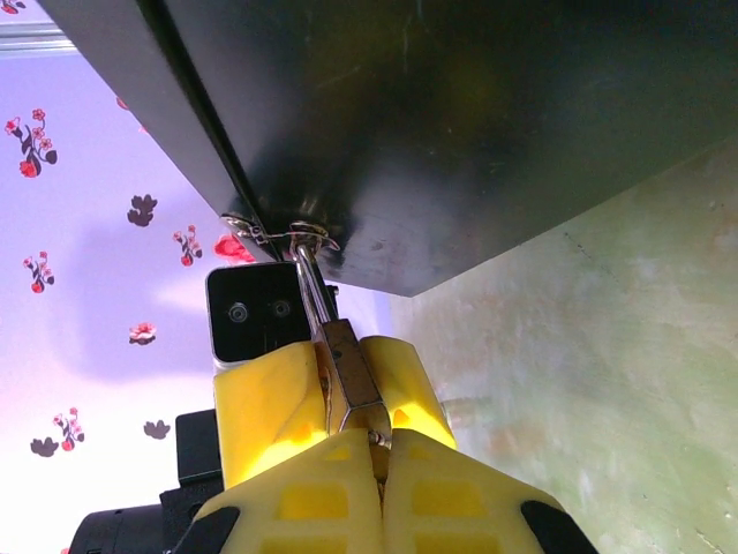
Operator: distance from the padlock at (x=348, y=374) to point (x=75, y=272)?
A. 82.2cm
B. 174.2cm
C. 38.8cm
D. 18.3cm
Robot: A.
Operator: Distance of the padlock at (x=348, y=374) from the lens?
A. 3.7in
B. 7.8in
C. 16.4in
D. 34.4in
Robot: A.
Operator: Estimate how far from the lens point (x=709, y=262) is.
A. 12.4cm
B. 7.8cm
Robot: A.
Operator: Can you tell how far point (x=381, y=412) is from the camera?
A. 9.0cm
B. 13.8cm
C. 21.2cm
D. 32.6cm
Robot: A.
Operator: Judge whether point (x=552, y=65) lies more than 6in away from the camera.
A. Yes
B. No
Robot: B.
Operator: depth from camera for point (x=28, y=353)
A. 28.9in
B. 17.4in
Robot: A.
